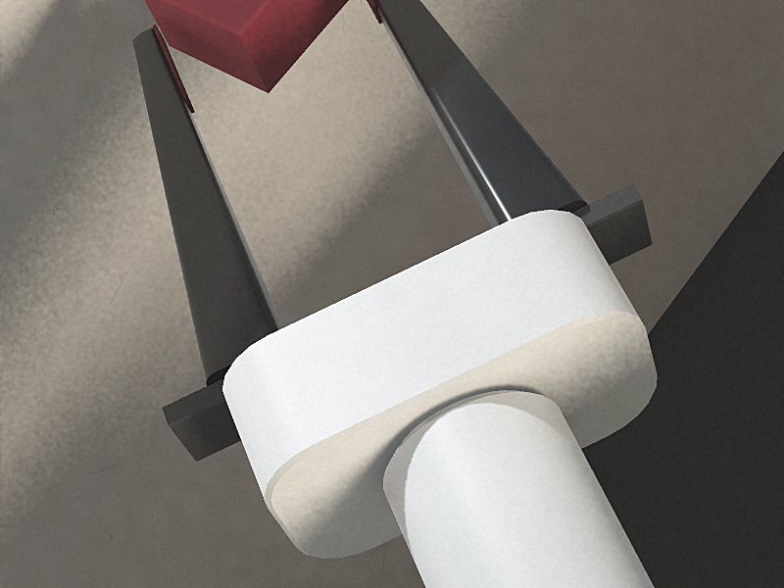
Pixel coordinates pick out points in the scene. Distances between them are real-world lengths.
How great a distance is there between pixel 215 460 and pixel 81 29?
0.326 metres

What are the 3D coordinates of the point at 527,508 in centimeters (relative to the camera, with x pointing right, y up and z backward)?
(2.7, -4.3, -35.0)

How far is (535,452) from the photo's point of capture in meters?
0.359

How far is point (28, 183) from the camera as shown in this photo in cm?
54.7

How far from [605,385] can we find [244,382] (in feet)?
0.264

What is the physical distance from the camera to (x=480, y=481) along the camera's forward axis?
355 millimetres

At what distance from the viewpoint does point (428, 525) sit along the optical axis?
0.359m

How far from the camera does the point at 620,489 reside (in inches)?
58.89

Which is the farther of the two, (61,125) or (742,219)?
(742,219)

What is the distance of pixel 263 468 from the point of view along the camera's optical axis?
37.1 centimetres

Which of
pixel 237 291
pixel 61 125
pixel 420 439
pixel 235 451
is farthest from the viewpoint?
pixel 235 451

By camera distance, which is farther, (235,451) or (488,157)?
(235,451)

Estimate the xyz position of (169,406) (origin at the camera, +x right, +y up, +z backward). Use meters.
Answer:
(-0.051, -0.026, -0.399)

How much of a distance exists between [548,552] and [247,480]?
1.749 feet

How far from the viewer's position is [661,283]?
1504 millimetres

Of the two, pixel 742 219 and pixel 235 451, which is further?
pixel 742 219

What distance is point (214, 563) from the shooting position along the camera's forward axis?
88.7cm

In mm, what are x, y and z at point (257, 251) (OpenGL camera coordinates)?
(-57, 18, -727)

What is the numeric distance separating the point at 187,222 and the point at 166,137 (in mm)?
31

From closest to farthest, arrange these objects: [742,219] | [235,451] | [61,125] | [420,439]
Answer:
[420,439] → [61,125] → [235,451] → [742,219]

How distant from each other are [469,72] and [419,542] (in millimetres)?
128

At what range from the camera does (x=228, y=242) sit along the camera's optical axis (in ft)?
1.375

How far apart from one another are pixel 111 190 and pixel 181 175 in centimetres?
16.4
